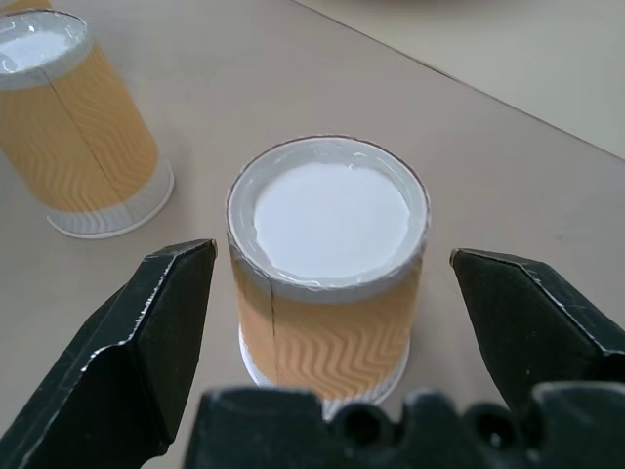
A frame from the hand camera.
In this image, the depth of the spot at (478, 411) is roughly 52mm.
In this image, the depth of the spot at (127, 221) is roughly 201mm.
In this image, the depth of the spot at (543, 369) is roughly 68mm.
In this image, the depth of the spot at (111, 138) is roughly 175mm.
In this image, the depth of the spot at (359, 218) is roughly 104mm.
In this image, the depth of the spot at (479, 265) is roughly 91mm.
